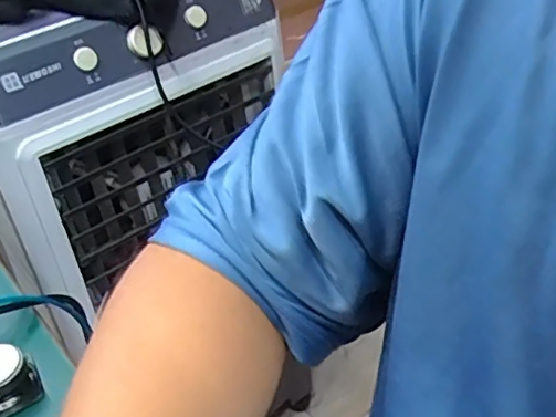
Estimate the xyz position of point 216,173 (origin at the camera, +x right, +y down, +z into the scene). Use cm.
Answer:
(-3.4, -1.9, 35.4)

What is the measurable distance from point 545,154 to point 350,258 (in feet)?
0.33

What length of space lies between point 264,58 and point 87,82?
0.24 metres

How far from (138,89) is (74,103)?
0.08 metres

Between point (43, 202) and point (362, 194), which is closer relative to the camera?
point (362, 194)

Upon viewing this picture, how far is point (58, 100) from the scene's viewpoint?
69.1 cm

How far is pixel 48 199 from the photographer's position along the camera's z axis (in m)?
0.74

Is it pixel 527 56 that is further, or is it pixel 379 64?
pixel 379 64

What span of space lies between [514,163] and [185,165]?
2.150 feet

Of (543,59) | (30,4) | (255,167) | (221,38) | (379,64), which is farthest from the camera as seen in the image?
(221,38)

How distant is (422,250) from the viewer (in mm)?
284

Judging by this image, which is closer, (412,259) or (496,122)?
(496,122)

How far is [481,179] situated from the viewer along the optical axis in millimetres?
260

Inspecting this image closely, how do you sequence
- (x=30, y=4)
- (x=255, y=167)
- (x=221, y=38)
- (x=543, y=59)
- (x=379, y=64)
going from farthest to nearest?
(x=221, y=38) → (x=30, y=4) → (x=255, y=167) → (x=379, y=64) → (x=543, y=59)

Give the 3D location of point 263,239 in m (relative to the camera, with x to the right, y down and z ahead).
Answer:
(-0.007, 0.016, 0.329)

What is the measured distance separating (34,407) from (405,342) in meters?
0.30

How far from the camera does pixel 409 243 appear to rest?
0.946 ft

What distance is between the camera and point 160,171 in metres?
0.80

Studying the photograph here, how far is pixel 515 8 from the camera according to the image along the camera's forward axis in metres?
0.24

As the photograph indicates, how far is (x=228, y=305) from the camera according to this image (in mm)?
320

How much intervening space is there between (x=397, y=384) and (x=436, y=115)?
126 millimetres

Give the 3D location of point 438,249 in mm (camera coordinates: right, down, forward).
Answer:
(67, 17, 279)

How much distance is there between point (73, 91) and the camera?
69.9 cm
